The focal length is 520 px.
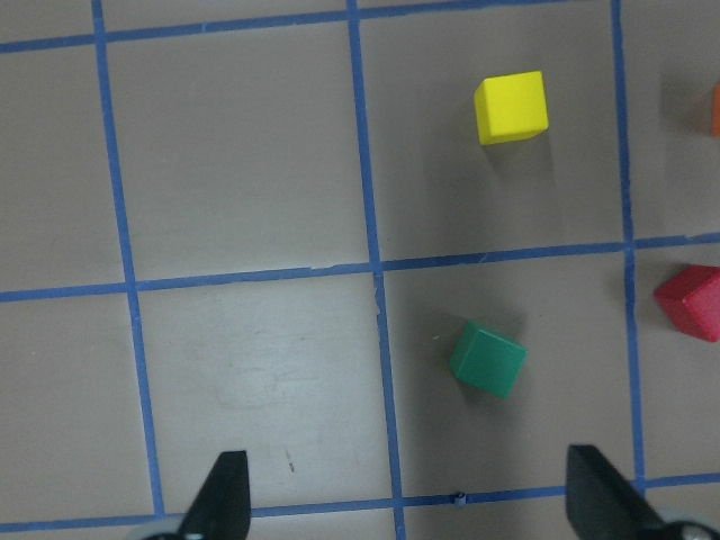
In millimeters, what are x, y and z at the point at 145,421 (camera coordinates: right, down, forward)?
(-216, 149, 519)

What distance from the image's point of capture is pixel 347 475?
1.709ft

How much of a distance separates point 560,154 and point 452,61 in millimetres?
134

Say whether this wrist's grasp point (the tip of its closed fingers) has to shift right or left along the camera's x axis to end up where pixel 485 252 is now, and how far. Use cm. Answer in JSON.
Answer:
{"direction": "right", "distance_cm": 10.5}

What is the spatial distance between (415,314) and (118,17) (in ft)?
1.300

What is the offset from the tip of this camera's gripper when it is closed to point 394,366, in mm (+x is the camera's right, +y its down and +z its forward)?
(18, 35, 351)

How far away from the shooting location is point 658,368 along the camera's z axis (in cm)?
50.8

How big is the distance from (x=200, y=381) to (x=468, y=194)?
31.9 cm

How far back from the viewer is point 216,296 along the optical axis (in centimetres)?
50.8

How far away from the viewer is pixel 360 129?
0.492 meters

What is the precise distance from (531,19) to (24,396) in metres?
0.611

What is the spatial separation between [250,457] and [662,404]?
16.12 inches

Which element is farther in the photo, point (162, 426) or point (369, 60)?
point (162, 426)

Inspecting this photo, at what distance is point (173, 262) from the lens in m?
0.506

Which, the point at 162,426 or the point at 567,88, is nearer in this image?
the point at 567,88

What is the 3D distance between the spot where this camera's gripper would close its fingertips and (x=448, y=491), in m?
0.401

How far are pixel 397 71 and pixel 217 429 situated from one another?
388 mm

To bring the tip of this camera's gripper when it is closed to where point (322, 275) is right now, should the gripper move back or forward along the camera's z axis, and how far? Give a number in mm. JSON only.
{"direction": "forward", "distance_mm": 345}

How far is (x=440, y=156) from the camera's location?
493mm

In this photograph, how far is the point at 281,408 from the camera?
51.6 centimetres

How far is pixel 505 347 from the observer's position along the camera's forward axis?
45.5cm

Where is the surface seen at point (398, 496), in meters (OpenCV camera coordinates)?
(0.036, 0.225, 0.522)

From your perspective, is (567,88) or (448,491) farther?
(448,491)

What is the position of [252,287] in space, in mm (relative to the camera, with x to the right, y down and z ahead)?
(-107, 15, 507)

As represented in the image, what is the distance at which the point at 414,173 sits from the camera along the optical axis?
49.5 cm
